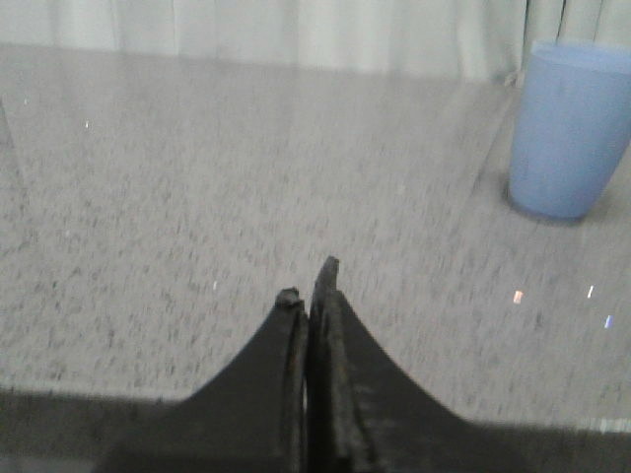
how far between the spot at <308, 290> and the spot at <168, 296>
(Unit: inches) 2.7 inches
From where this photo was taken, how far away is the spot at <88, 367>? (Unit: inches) 7.7 inches
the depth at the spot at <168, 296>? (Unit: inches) 9.4 inches
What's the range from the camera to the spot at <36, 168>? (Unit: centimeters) 36.1 centimeters
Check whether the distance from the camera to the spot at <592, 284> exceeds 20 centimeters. yes
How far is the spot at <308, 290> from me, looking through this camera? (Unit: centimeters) 25.1 centimeters
